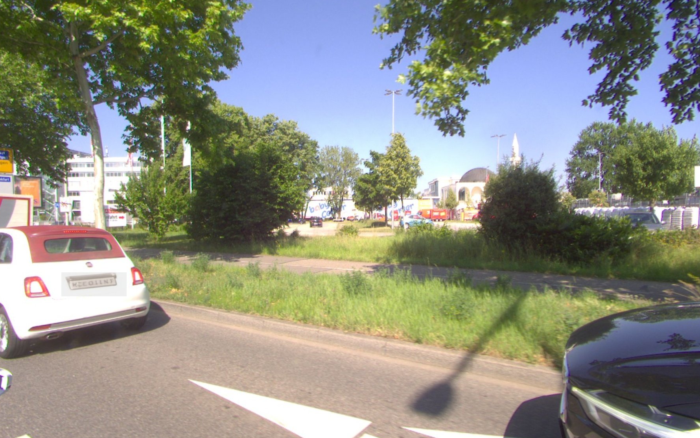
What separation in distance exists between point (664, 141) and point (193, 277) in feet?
101

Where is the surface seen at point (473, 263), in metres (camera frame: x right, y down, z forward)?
(3.88, 1.35, 12.08)

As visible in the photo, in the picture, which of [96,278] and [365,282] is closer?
[96,278]

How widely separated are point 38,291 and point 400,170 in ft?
63.8

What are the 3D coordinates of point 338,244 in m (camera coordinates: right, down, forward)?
(-0.48, 1.06, 16.37)

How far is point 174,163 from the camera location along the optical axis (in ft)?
194

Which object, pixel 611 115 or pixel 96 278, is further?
pixel 611 115

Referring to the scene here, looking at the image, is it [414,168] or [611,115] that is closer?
[611,115]

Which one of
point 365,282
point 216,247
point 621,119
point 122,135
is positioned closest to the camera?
point 365,282

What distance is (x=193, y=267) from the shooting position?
11.7m

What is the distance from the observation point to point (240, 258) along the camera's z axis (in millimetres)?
15425

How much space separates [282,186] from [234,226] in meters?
3.00

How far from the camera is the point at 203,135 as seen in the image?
1497cm

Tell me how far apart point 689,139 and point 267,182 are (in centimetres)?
2985

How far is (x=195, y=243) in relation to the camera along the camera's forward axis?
2094cm

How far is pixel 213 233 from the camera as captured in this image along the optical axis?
19480 millimetres

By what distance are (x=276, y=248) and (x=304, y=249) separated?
165cm

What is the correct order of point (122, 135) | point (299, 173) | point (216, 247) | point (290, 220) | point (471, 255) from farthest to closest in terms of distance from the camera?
point (290, 220) > point (299, 173) > point (216, 247) > point (122, 135) > point (471, 255)

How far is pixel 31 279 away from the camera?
14.9 feet

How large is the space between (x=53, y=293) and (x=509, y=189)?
12161 mm

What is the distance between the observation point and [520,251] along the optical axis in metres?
12.7

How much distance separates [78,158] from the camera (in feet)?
67.2

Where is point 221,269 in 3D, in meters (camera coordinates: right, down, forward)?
(-3.38, 1.28, 10.20)
